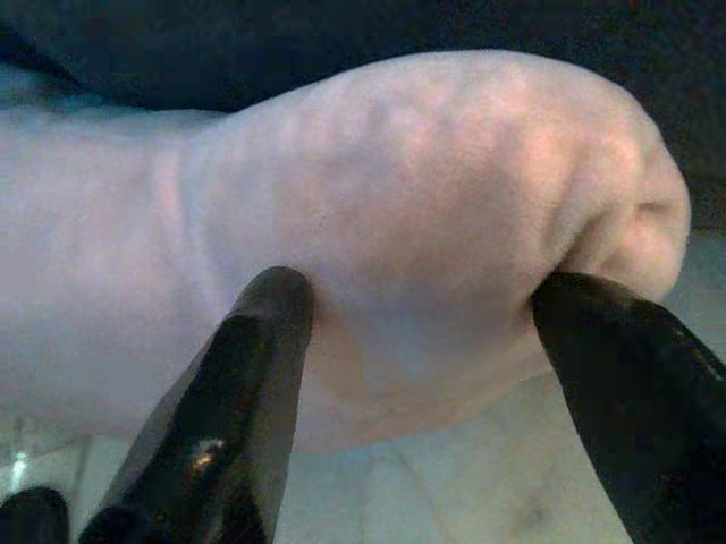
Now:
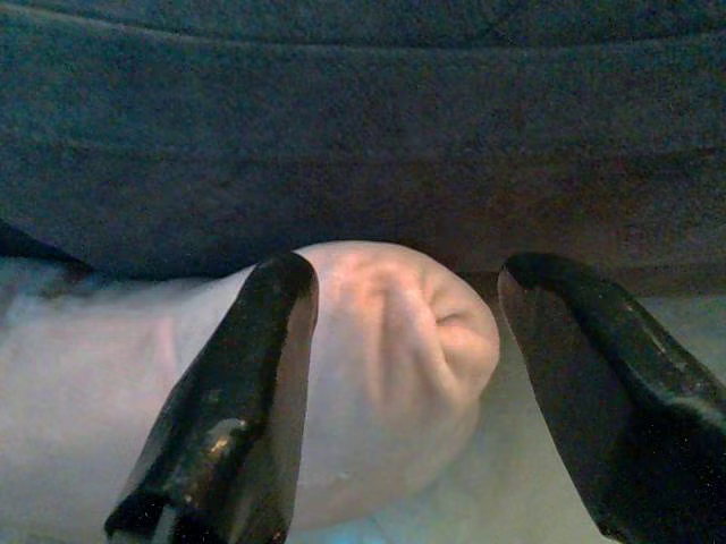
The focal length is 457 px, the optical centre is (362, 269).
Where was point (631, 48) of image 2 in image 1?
out of view
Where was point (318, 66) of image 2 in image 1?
out of view
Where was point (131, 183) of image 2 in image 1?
out of view
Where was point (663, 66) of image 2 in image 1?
out of view
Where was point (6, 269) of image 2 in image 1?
out of view
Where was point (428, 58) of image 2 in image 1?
out of view
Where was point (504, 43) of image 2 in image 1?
out of view
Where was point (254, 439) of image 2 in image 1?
on the gripper
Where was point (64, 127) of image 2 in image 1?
out of view
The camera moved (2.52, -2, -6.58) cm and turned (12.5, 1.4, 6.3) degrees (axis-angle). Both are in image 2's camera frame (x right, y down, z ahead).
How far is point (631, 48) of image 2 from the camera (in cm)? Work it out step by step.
In image 1: out of view, so can't triangulate
Depth by eye ≈ 13.1 cm
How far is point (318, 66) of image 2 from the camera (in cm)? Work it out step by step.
In image 1: out of view, so can't triangulate
Depth by eye ≈ 13.9 cm
